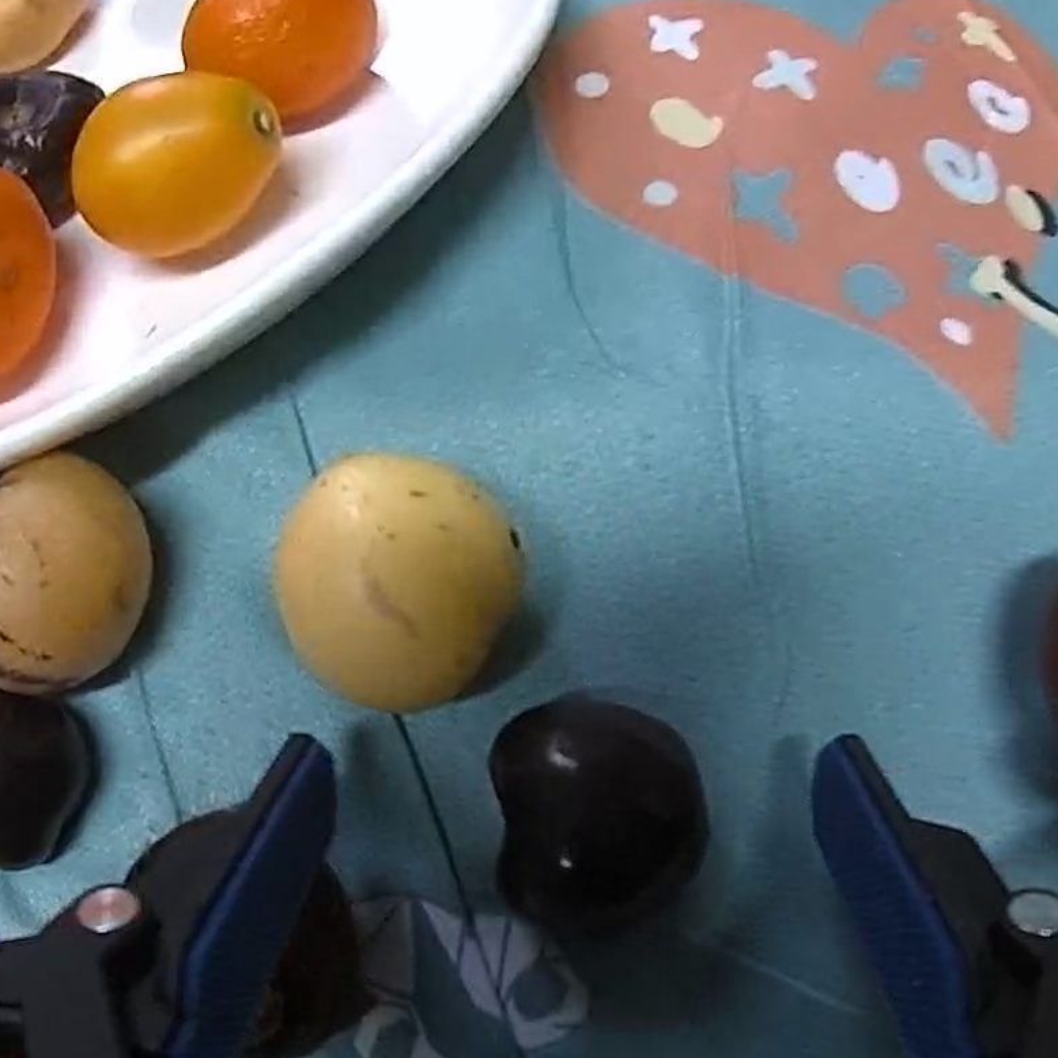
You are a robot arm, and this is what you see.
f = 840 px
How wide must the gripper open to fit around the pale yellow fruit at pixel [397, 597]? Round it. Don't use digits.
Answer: Four centimetres
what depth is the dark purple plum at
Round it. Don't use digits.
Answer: Eleven centimetres
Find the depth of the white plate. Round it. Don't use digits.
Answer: Seventeen centimetres
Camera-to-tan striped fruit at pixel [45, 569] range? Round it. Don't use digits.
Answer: Eleven centimetres
